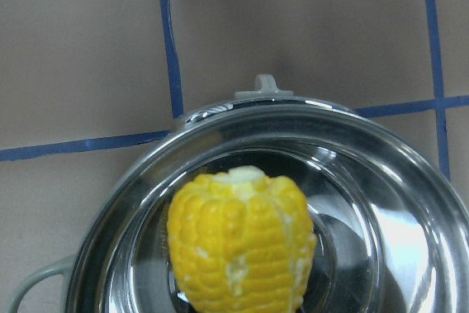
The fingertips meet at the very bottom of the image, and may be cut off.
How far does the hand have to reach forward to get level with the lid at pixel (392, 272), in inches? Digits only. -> 3.4
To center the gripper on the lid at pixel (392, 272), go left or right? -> right
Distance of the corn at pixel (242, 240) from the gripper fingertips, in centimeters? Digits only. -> 5.0
